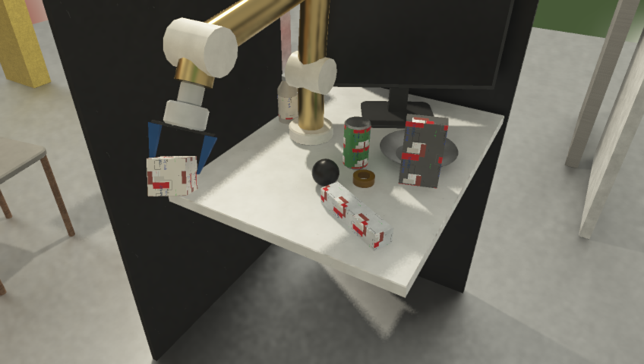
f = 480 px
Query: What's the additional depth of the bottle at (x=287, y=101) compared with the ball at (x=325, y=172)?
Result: 27 cm
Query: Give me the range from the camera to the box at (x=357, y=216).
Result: 100 cm
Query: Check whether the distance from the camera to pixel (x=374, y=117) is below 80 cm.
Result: no
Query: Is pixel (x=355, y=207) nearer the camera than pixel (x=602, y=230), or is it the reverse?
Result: pixel (x=355, y=207)
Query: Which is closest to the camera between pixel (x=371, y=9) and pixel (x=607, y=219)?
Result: pixel (x=371, y=9)
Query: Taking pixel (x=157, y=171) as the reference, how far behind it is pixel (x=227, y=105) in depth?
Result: 74 cm
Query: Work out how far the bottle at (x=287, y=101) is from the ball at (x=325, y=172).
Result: 36 cm
